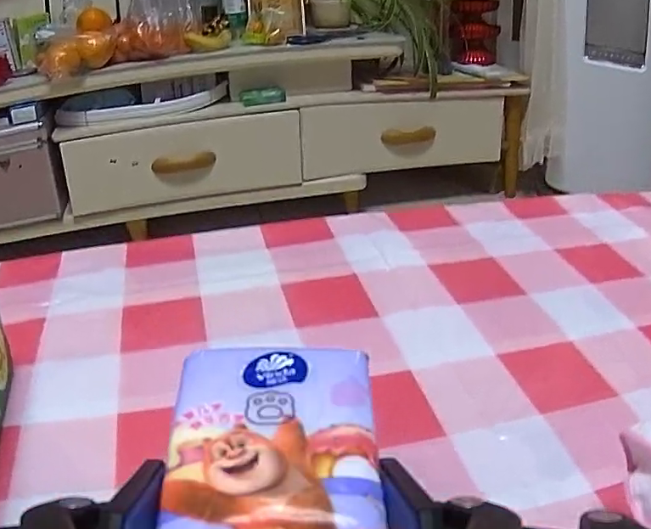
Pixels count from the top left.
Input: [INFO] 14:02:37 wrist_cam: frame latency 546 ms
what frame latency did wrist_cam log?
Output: The logged frame latency was 546 ms.
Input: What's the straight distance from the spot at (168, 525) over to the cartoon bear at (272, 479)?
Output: 24 mm
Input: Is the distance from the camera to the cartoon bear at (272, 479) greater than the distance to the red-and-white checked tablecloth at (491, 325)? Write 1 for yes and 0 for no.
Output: 0
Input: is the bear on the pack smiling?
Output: Yes, the bear has a big open-mouthed smile.
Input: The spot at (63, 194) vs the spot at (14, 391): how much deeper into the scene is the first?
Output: 970 mm
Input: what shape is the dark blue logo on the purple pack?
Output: The logo is an oval.
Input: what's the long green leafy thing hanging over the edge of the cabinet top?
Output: It's a houseplant with long, thin leaves.
